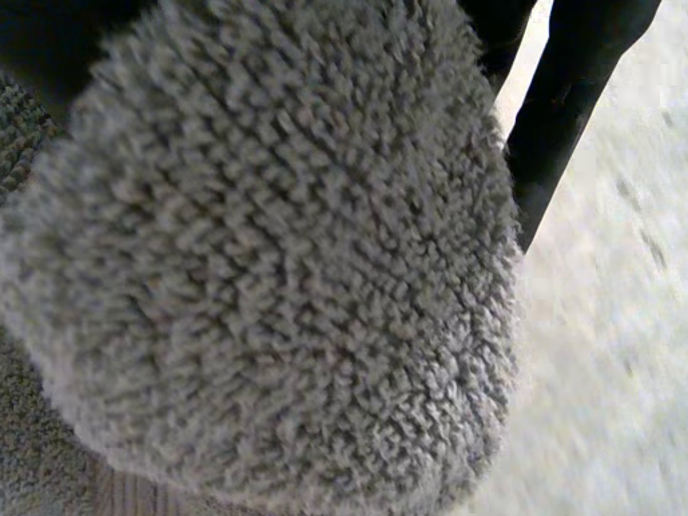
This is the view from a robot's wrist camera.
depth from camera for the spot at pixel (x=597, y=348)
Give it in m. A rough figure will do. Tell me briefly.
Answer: Approximately 0.54 meters.
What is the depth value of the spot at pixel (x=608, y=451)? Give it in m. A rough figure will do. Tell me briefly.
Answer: It's about 0.50 meters away.
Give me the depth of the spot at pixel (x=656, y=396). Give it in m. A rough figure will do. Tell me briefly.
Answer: Looks like 0.53 meters.
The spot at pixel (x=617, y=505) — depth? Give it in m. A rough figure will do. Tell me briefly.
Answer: Roughly 0.48 meters from the viewpoint.
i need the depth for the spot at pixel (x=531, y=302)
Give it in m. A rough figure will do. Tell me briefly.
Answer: I'd say 0.55 meters.
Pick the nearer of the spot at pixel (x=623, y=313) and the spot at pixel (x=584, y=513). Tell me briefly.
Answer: That would be the spot at pixel (x=584, y=513).
